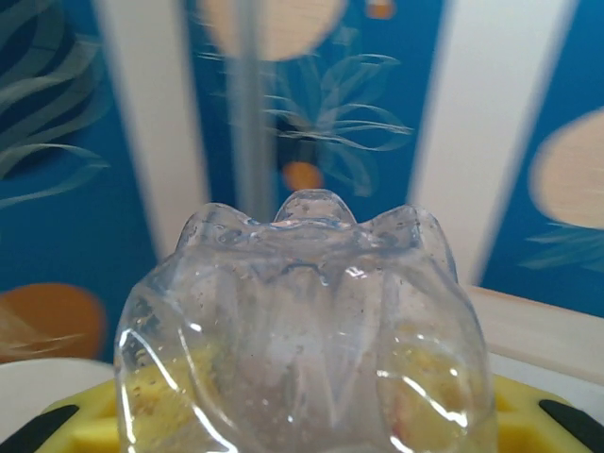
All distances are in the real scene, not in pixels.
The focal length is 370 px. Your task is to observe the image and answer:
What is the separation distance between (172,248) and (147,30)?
0.270 m

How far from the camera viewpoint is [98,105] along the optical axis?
36.0cm

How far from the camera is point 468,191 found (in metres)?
0.543

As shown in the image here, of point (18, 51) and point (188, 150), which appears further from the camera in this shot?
point (188, 150)

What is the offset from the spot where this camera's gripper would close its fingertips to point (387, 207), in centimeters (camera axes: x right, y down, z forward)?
(13.7, -6.6, 51.5)

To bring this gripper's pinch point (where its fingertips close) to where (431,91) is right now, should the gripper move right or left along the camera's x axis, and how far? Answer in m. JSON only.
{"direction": "right", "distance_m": 0.172}

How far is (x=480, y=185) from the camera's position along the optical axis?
53.2 centimetres

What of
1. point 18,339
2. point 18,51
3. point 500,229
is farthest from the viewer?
point 500,229

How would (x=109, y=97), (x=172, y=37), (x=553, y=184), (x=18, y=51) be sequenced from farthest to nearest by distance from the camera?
(x=553, y=184) → (x=172, y=37) → (x=109, y=97) → (x=18, y=51)

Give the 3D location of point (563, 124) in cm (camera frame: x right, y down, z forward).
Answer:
(32.4, -12.6, 45.5)

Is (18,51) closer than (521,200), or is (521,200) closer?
(18,51)

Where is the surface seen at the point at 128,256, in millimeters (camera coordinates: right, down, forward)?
(-207, 36, 439)

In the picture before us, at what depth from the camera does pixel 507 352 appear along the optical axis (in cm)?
65.2

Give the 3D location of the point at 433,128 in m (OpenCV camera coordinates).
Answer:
(0.184, -0.136, 0.519)

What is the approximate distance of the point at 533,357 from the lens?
63.8cm

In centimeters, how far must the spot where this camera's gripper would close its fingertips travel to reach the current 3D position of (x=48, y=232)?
34.2

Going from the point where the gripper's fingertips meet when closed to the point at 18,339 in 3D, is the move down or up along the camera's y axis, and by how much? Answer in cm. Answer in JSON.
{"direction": "down", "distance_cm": 6.8}

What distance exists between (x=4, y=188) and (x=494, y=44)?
0.529m

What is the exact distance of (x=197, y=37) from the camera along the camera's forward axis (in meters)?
0.470

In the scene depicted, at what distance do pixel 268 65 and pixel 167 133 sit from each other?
0.677 ft

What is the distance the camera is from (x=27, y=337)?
342 millimetres

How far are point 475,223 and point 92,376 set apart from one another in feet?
1.715

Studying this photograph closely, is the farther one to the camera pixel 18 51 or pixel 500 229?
pixel 500 229

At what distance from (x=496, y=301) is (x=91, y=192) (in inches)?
24.03

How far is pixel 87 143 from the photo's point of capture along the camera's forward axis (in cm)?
35.7

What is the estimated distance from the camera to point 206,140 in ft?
1.750

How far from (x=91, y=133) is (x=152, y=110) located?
8.6cm
